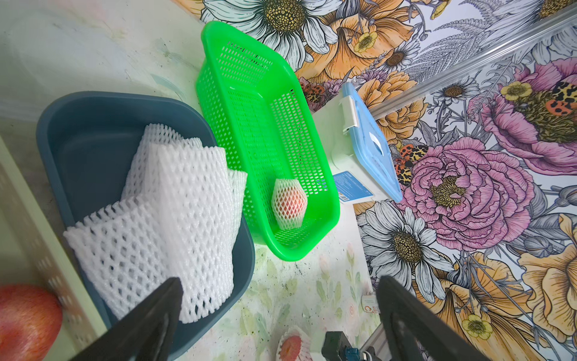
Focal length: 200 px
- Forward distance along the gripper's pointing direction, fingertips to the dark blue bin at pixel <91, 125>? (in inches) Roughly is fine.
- 6 in
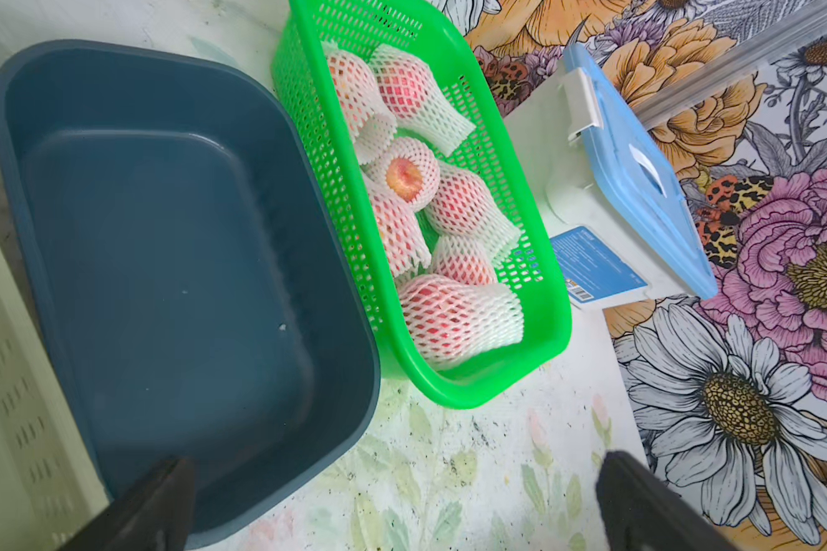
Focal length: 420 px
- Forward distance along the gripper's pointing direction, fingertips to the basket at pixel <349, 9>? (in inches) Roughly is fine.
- 16 in
